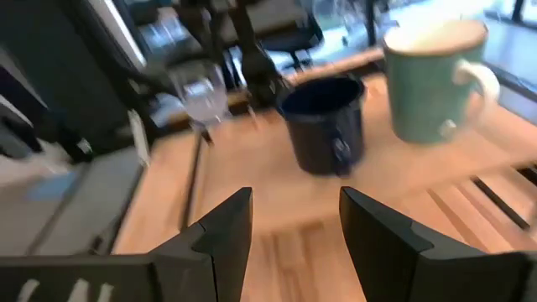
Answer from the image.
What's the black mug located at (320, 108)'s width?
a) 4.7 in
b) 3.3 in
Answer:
b
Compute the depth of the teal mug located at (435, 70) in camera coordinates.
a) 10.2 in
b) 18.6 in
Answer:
a
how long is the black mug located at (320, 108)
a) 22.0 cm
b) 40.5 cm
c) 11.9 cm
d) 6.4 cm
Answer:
c
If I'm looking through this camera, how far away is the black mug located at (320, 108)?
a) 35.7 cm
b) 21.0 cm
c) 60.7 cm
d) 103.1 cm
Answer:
a
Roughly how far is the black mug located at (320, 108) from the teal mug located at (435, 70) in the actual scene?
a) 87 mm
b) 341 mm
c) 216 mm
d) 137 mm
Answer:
d
